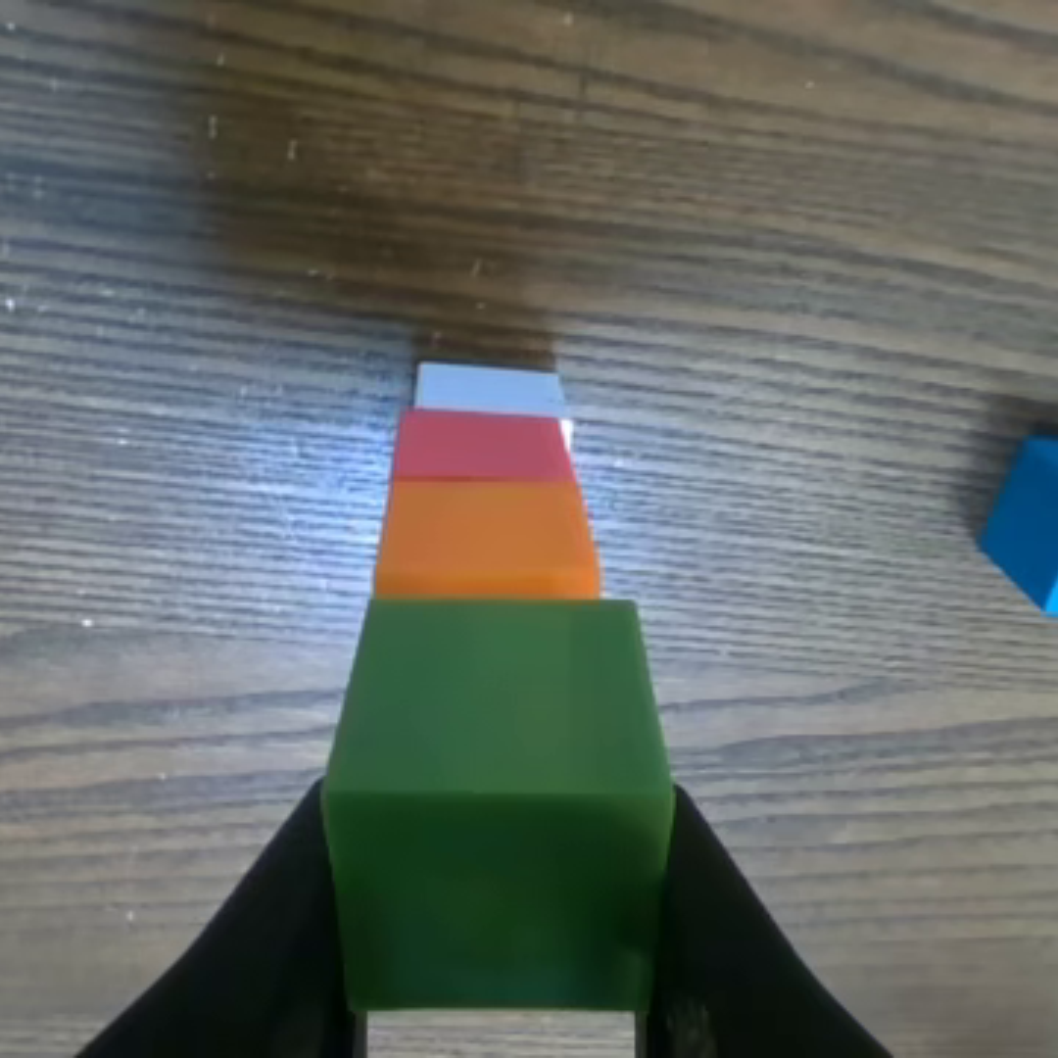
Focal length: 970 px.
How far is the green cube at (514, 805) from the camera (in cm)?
7.8
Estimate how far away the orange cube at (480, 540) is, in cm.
11.1
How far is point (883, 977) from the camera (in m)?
0.259
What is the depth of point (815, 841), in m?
0.235
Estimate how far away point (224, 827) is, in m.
0.223
